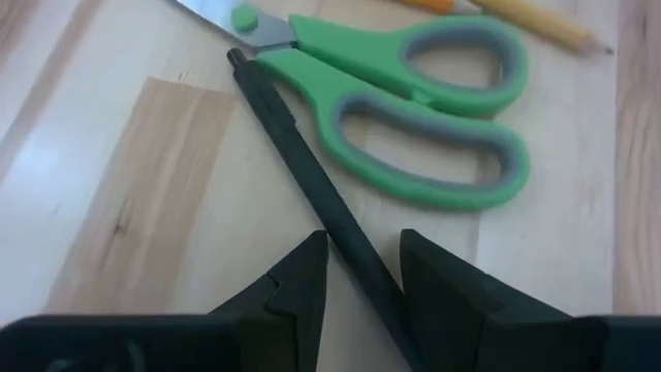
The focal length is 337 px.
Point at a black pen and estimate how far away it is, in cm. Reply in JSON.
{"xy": [310, 175], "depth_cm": 10.7}
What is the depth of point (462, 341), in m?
0.066
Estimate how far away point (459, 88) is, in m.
0.113
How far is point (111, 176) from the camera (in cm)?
11.2
